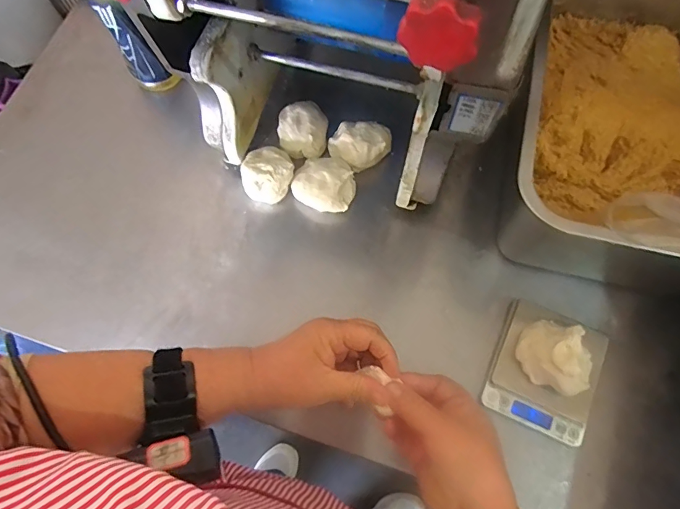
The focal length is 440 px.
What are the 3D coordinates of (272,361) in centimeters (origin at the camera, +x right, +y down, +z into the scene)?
(-5.2, 8.3, 34.3)

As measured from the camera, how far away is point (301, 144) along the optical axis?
0.56 meters

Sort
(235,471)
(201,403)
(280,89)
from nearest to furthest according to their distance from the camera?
(201,403)
(235,471)
(280,89)

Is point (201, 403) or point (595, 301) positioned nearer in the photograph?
point (201, 403)

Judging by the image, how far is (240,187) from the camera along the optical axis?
0.56 m

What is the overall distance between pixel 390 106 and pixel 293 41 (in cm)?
19.4

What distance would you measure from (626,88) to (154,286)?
0.58m

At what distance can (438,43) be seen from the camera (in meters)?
0.24

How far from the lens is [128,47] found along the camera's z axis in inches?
21.92

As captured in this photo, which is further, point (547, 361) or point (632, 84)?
point (632, 84)

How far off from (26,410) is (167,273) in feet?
0.81

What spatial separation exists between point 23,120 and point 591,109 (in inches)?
27.90

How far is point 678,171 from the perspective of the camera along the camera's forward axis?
0.47 meters

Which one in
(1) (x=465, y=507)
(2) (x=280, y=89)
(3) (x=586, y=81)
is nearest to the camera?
(1) (x=465, y=507)

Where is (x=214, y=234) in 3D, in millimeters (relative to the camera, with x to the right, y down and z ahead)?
(-155, -25, 544)

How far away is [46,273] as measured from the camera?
539mm

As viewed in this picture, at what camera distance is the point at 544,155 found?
435mm

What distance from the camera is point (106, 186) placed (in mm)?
581

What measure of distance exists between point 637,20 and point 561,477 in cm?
53.4

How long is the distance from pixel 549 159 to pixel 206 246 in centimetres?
39.5

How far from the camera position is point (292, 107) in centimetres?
56.3

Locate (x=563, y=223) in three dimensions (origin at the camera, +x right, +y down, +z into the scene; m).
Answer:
(0.192, -0.027, 0.378)

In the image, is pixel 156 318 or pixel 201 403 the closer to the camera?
pixel 201 403
